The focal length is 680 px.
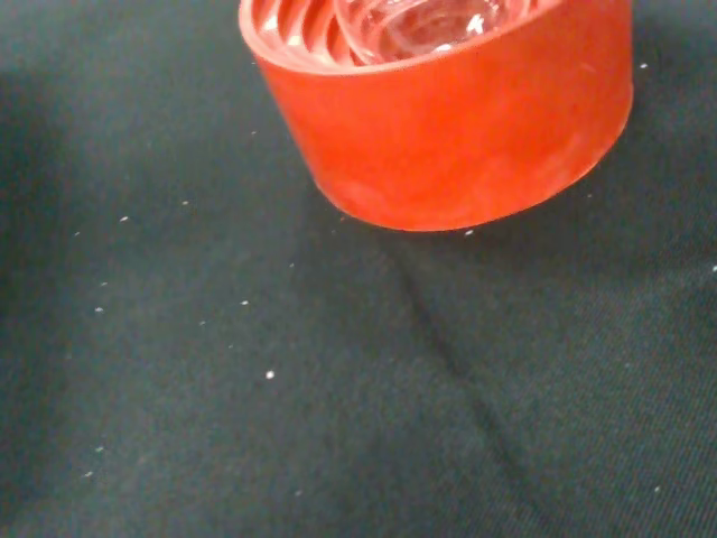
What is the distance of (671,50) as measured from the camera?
189mm

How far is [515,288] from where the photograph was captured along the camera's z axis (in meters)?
0.156

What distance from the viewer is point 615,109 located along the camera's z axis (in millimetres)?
169

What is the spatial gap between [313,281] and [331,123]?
1.64 inches

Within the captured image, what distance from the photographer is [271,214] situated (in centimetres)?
19.8

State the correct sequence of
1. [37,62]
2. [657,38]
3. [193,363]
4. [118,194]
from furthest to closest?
[37,62], [118,194], [657,38], [193,363]

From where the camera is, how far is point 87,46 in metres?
0.306

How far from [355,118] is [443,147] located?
0.067ft

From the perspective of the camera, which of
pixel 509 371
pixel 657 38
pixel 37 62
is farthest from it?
pixel 37 62

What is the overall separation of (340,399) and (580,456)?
0.169 feet

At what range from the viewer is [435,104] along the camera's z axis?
0.472 feet

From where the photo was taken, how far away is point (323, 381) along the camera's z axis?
156 mm

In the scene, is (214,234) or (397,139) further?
(214,234)

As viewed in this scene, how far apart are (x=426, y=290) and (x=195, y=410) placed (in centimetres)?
6.1

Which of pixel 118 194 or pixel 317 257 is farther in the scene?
pixel 118 194

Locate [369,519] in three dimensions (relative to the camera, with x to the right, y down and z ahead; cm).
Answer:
(0.1, 4.8, 13.2)

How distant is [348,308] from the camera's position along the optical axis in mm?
167

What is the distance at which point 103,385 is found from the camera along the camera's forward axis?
0.577ft

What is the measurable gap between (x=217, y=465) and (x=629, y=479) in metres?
0.084

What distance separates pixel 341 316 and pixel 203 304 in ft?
0.135

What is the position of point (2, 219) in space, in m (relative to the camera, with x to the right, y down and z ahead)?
(-0.124, -0.018, 0.239)

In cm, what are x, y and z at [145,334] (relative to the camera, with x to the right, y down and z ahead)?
(-5.7, 1.7, 18.3)

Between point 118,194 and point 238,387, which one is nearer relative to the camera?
point 238,387
